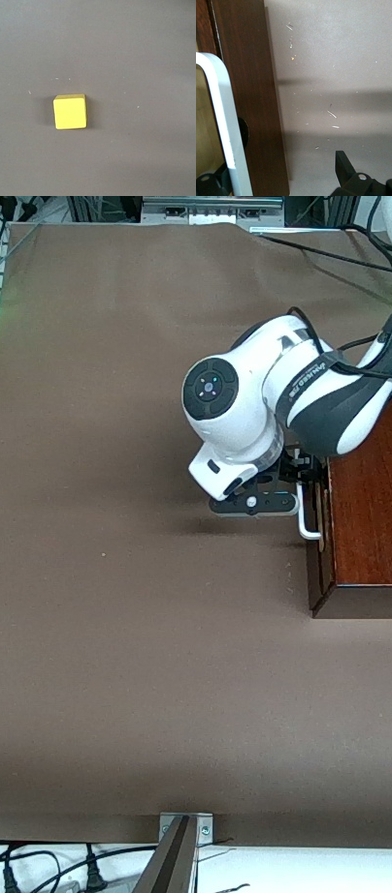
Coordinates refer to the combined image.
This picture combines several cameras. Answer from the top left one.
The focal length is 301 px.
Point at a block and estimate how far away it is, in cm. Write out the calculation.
Location: (70, 112)
Edges: (69, 94), (70, 129)
Apparent span = √((70 - 69)² + (129 - 94)²) = 35 px
Actual span ≈ 5.5 cm
Distance = focal length · actual span / apparent span = 301 · 5.5 / 35 = 47.3 cm
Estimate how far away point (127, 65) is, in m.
0.519
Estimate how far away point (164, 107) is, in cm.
53.5
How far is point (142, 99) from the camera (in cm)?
53.1
